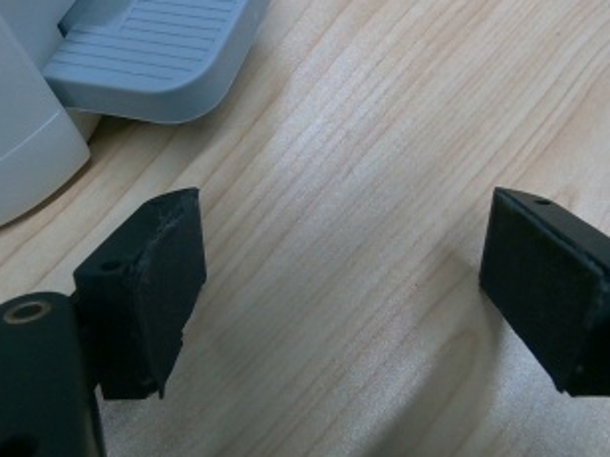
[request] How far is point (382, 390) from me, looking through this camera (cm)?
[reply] Estimated at 9.5 centimeters.
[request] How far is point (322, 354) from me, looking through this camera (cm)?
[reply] Estimated at 9.8 centimeters.
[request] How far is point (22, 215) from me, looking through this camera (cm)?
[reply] Estimated at 11.5 centimeters.
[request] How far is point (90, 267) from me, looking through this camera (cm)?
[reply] Estimated at 6.7 centimeters.
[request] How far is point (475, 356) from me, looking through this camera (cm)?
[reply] Estimated at 9.8 centimeters.
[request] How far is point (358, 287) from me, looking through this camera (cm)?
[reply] Estimated at 10.5 centimeters.
